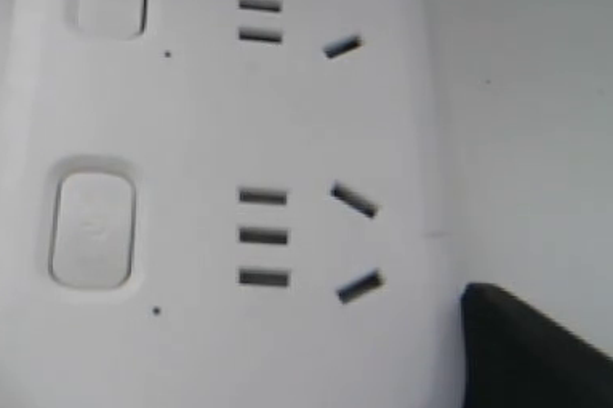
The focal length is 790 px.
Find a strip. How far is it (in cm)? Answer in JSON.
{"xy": [210, 365], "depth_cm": 9.9}
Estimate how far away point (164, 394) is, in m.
0.10
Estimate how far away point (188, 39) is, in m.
0.12
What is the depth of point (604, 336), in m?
0.15
